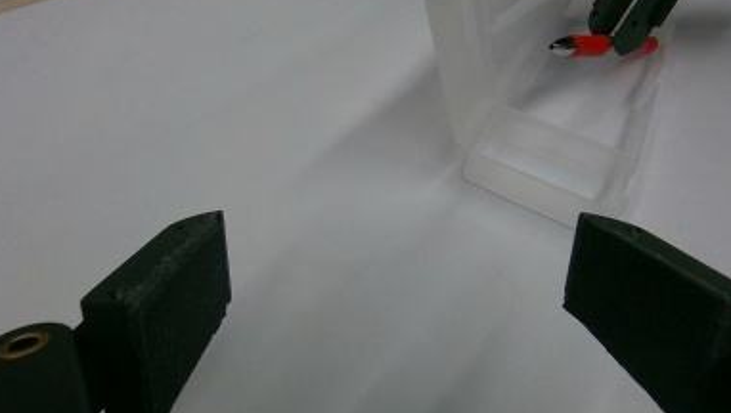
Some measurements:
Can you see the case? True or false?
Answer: True
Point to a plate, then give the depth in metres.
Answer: Not in the image
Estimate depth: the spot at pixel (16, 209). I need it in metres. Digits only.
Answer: 0.194
